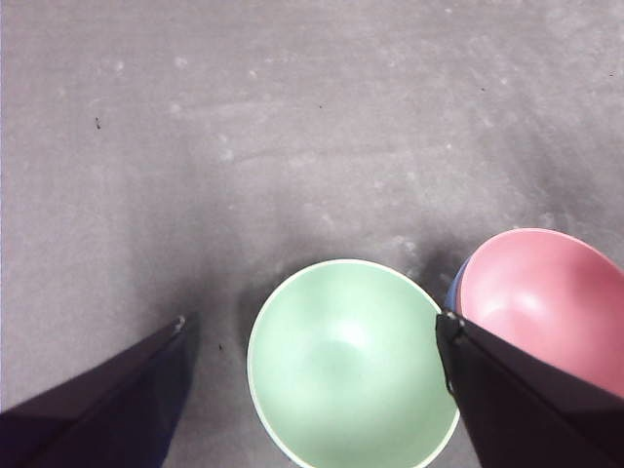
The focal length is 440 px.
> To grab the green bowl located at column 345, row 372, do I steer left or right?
right
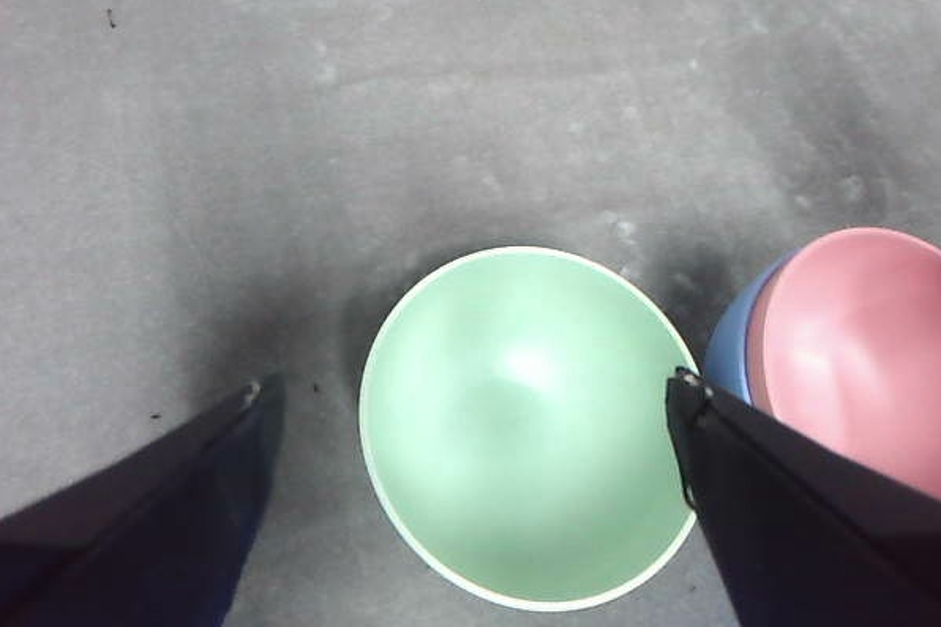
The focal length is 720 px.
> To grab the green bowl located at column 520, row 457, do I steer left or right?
right
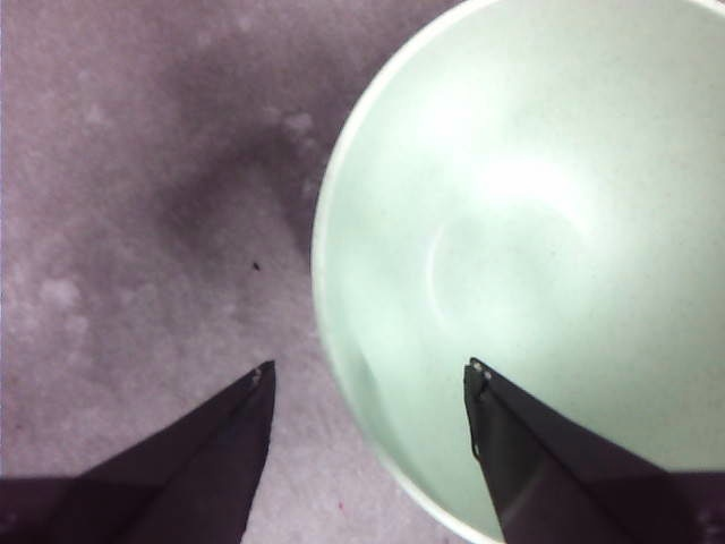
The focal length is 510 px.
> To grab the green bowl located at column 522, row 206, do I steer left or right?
right
